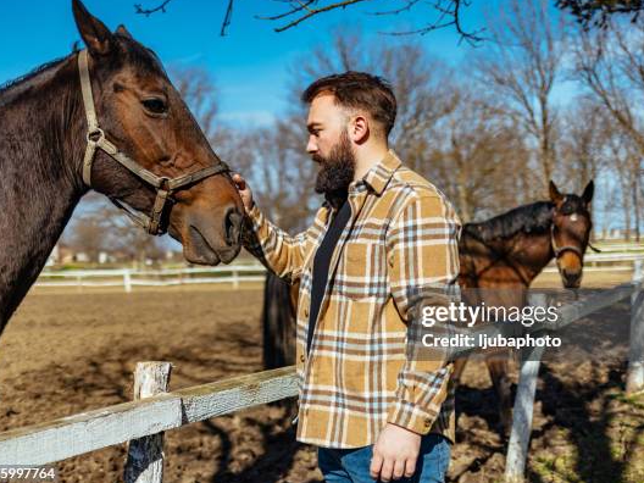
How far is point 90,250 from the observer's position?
45394 millimetres

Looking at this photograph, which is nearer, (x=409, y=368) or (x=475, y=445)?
(x=409, y=368)

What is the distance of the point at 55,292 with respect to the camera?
875 inches

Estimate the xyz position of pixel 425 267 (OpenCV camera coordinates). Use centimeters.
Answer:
(30, 8, 156)

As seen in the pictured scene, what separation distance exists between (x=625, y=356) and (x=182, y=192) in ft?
24.1

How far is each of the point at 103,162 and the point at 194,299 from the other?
612 inches

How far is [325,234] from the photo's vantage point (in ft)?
6.44

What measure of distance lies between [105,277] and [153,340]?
18.8 metres

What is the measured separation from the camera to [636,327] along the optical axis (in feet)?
20.7

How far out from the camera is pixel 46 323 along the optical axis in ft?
40.9

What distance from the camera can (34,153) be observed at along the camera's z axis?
86.9 inches

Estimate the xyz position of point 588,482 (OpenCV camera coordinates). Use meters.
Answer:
(1.97, 1.78, 3.95)

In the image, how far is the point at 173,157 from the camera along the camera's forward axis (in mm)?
2264

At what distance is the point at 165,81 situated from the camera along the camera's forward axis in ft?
7.61

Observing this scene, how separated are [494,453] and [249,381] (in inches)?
124

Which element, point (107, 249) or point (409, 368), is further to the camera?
point (107, 249)

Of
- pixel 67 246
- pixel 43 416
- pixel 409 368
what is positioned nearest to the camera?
pixel 409 368

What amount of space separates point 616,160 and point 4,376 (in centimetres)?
3197

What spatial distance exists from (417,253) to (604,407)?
206 inches

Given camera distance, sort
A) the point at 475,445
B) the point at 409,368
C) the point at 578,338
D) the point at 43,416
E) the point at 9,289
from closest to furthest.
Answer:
the point at 409,368, the point at 9,289, the point at 475,445, the point at 43,416, the point at 578,338

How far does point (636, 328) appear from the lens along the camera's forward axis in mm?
6314

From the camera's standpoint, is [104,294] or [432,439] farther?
[104,294]

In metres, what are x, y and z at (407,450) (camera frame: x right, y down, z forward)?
(0.24, 0.58, 1.51)
